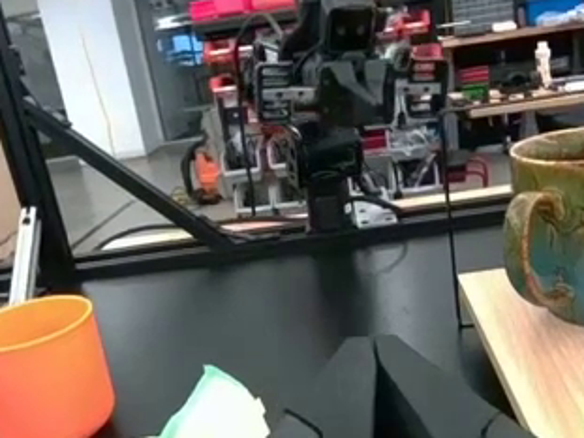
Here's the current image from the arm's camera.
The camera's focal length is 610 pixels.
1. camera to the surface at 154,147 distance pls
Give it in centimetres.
520
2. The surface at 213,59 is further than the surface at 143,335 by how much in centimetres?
165
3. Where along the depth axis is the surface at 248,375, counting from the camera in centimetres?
49
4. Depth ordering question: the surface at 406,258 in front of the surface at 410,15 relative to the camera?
yes
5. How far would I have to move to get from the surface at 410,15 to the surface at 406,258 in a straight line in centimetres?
161
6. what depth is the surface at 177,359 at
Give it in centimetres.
53
